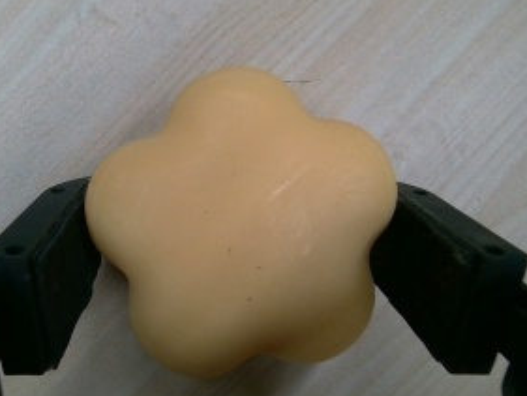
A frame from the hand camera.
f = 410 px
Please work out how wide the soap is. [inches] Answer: ~2.1 in
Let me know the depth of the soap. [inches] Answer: ~2.7 in
